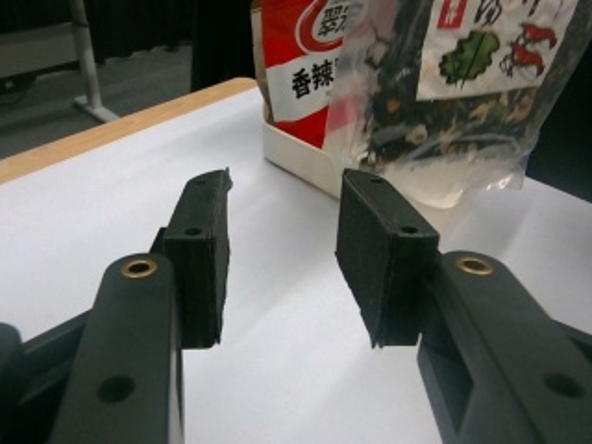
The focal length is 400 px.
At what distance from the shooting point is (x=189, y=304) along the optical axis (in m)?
0.083

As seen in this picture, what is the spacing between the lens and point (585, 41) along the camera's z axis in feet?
0.847

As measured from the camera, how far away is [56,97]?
1.916 meters

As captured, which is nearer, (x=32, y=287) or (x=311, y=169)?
(x=32, y=287)

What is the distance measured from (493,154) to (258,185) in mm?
224

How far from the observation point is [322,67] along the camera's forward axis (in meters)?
0.412

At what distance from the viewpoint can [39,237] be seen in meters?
0.325

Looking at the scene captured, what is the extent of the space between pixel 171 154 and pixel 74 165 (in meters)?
0.103

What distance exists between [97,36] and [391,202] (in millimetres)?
2555

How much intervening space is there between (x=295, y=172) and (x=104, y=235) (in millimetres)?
208

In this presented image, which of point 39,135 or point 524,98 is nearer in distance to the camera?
point 524,98

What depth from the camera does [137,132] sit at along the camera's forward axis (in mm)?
480

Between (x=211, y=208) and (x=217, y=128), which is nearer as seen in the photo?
(x=211, y=208)

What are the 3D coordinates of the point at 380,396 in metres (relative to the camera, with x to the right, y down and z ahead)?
(0.055, 0.115, 0.270)

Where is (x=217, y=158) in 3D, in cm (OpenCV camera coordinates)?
(-9.2, -7.4, 45.9)

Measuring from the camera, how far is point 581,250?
42.9 cm

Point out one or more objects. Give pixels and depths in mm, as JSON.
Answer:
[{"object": "bag", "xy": [467, 102], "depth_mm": 253}, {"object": "white tray", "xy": [302, 161], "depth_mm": 425}]

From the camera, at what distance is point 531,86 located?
10.29 inches
